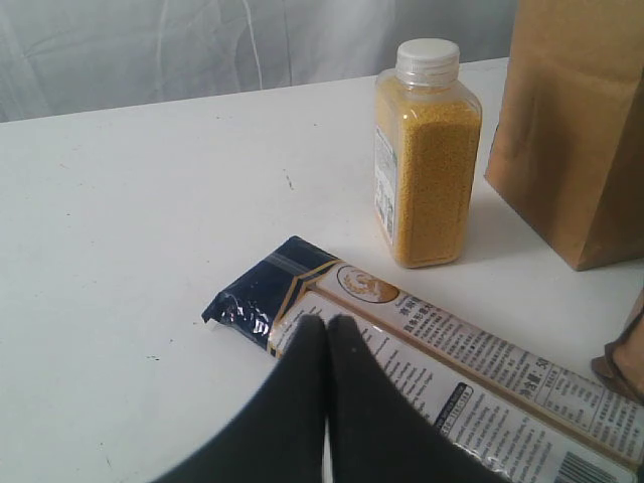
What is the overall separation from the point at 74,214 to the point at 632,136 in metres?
0.45

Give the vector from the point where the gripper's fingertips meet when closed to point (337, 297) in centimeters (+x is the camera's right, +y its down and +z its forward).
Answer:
(0.9, 1.7, 19.1)

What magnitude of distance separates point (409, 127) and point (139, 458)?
0.24 m

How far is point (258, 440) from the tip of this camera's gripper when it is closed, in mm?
52

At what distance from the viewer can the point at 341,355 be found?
94 millimetres

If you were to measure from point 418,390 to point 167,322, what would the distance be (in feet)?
0.59

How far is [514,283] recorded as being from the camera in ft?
1.19

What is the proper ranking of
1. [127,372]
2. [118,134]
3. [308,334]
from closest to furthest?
[308,334], [127,372], [118,134]

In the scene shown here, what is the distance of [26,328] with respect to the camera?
1.138 ft

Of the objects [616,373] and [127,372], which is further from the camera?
[127,372]

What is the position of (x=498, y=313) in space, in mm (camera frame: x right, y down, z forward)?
(121, 64, 338)

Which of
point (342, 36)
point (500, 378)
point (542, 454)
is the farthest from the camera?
point (342, 36)

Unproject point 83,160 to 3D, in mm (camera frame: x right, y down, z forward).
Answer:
(-267, -66, 560)

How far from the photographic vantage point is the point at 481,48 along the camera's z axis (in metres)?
0.84

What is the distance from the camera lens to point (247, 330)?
313mm

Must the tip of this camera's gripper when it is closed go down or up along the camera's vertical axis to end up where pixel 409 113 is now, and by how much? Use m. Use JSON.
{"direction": "up", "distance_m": 0.098}

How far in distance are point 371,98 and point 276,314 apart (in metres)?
0.44

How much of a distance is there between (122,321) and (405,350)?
200mm

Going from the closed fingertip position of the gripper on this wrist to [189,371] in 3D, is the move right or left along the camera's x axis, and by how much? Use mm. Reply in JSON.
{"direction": "left", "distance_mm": 83}

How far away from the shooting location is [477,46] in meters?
0.83

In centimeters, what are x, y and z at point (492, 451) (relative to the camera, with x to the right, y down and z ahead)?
(7.8, 10.5, 22.6)

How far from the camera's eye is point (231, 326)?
0.33 metres

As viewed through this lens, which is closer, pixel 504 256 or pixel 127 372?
pixel 127 372

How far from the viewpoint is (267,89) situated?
2.616 ft

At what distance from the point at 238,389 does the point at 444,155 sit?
0.19 meters

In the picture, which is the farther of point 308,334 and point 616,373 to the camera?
point 616,373

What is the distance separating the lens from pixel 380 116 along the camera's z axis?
360mm
